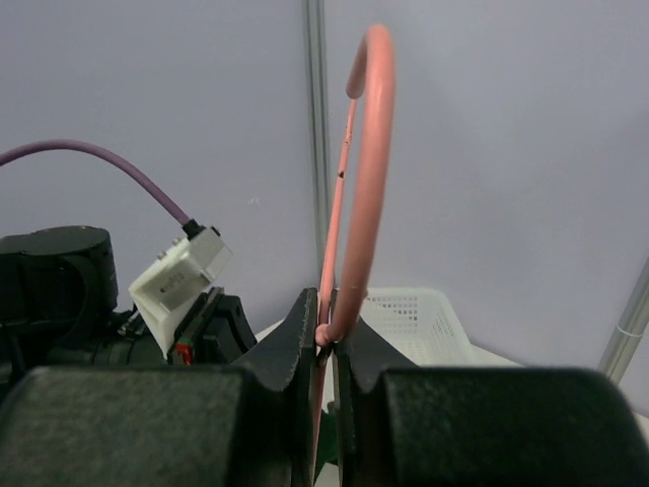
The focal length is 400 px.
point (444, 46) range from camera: 63.9cm
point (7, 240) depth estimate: 25.3cm
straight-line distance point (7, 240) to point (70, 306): 5.8cm
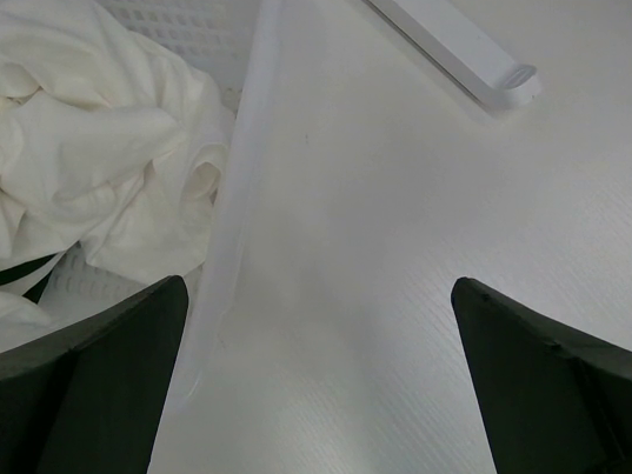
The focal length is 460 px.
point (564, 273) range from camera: 29.7cm
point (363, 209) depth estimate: 32.0cm
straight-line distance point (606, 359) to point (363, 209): 24.3cm
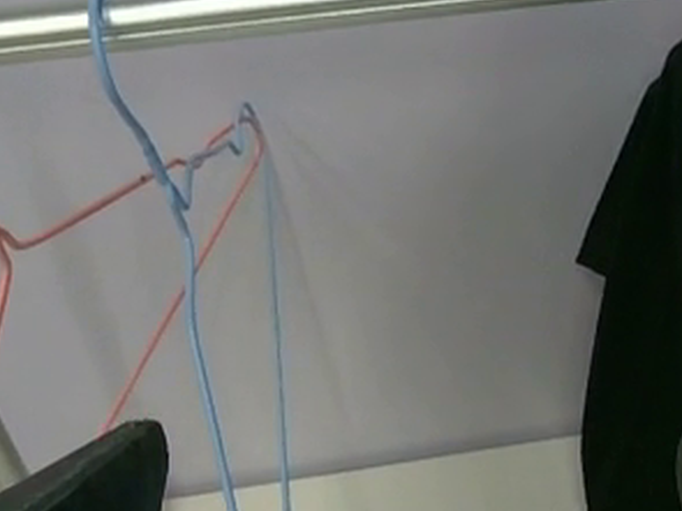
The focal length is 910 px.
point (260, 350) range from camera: 73.8cm
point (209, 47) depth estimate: 57.7cm
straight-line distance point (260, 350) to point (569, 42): 33.9cm
